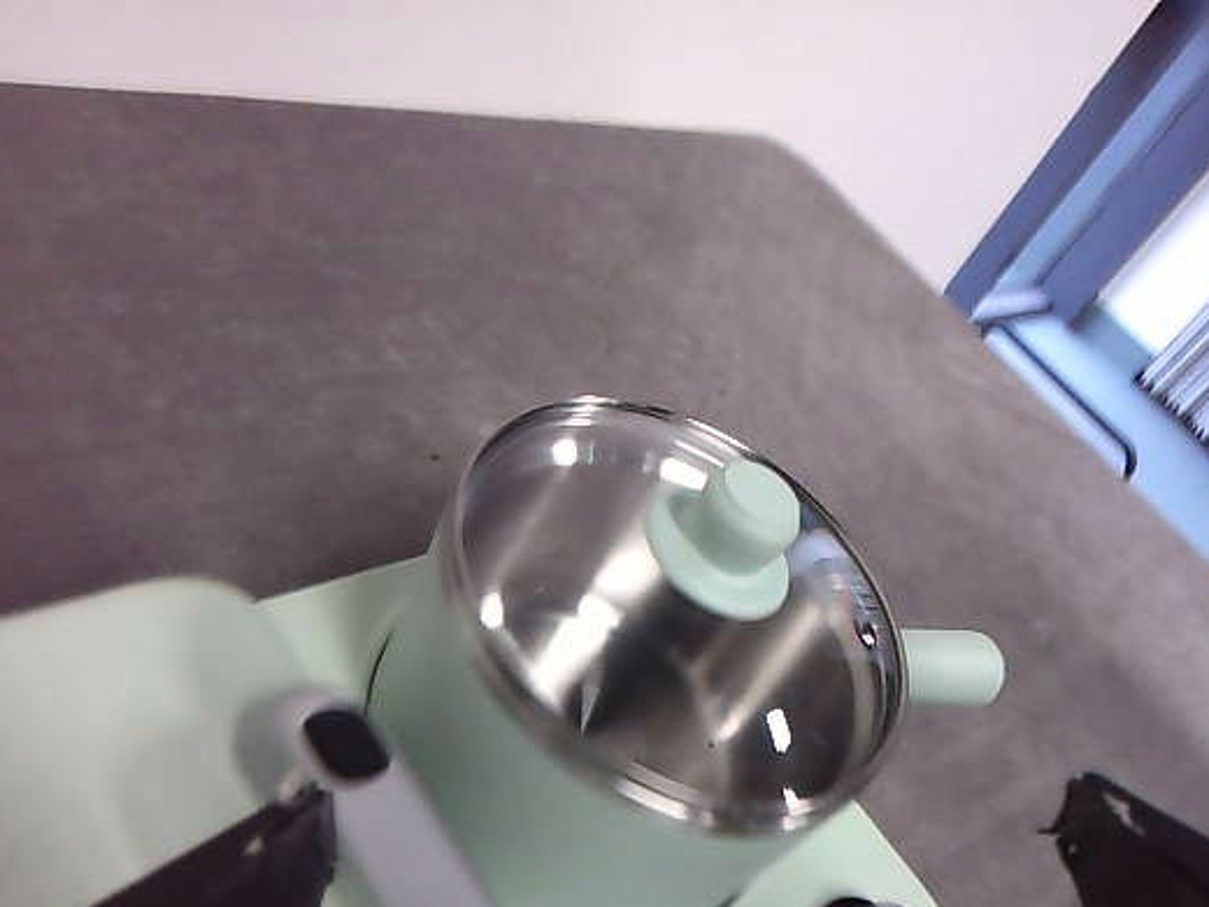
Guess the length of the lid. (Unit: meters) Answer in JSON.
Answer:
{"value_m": 0.149}
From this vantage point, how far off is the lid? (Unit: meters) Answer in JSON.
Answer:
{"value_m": 0.306}
